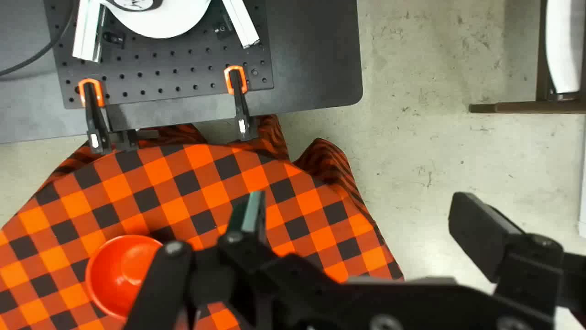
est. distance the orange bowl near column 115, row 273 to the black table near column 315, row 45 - 21 inches
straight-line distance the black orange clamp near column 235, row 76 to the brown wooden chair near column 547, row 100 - 39 inches
